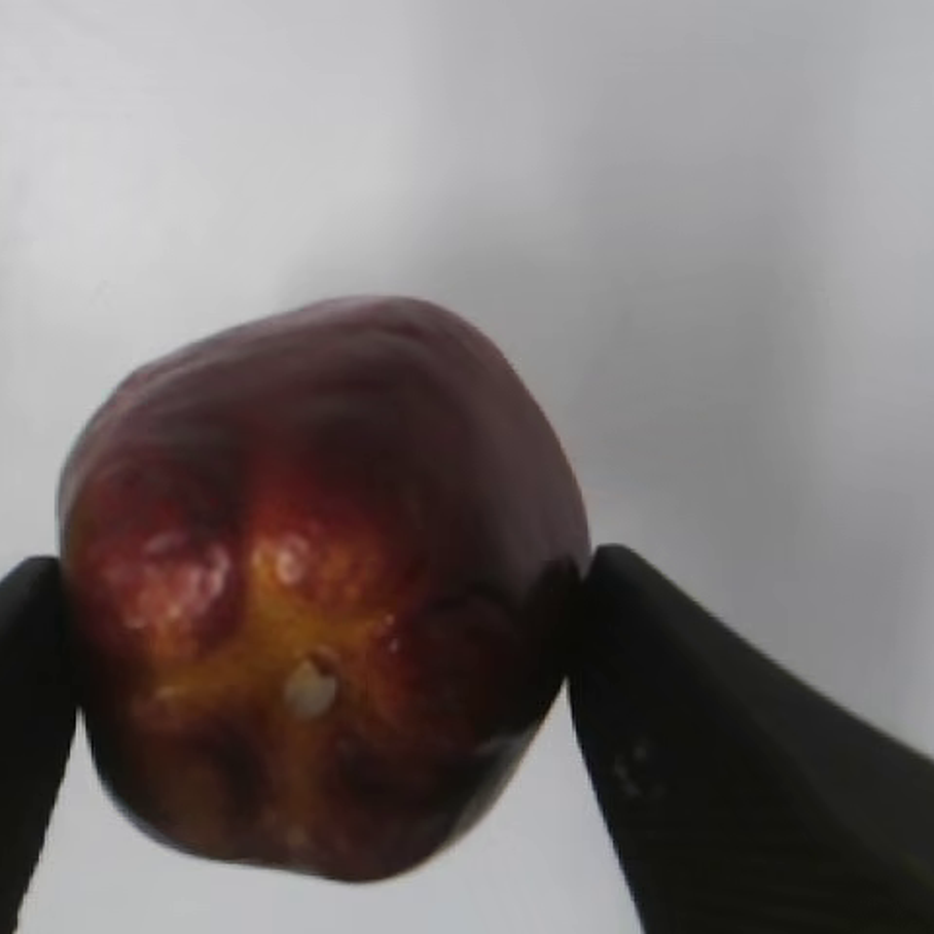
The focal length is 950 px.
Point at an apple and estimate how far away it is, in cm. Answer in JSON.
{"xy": [323, 534], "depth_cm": 9.4}
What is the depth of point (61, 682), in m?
0.112
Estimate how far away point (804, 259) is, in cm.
21.3
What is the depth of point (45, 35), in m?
0.195
